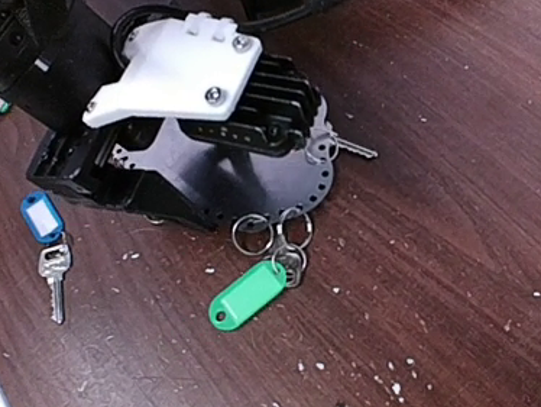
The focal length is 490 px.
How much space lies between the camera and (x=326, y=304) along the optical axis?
255mm

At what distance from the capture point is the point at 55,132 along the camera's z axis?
8.41 inches

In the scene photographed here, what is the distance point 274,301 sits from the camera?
261 mm

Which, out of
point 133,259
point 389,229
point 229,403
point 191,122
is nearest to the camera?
point 191,122

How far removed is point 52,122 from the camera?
204 mm

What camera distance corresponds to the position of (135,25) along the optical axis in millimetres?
211

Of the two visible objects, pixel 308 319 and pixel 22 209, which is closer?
pixel 308 319

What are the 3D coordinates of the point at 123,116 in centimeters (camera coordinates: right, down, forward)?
(-5.9, -3.4, 18.8)

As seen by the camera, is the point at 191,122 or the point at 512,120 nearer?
the point at 191,122

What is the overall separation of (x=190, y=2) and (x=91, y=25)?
23.2 centimetres

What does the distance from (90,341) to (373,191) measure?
0.189 meters

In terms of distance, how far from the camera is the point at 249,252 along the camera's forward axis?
0.277 meters

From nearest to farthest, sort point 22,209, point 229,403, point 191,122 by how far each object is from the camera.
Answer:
point 191,122 < point 229,403 < point 22,209

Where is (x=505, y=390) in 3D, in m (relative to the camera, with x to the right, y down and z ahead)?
(0.115, 0.094, 0.213)

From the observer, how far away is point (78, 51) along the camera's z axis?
0.190m

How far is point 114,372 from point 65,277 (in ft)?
0.242

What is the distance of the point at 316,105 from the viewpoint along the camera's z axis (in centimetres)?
18.7

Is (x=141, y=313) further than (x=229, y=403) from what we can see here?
Yes

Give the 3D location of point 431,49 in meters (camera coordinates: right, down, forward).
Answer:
(0.114, -0.111, 0.328)

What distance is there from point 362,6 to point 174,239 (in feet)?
0.757

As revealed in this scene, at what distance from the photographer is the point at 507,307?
233 millimetres

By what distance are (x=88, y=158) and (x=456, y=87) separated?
0.776 ft

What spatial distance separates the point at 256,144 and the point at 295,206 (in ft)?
0.349
